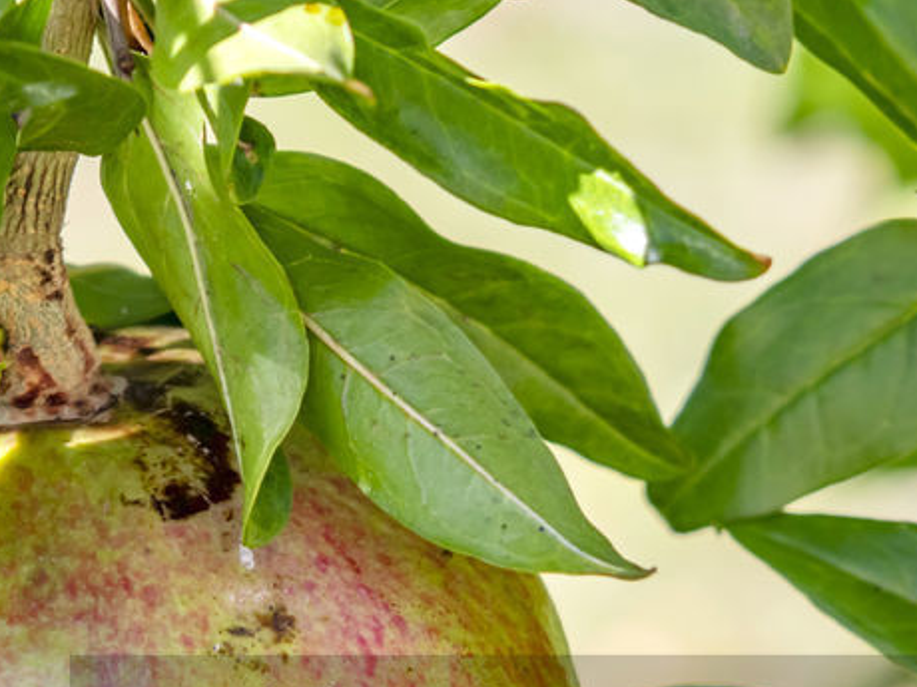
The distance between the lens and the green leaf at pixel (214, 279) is 307 millimetres.
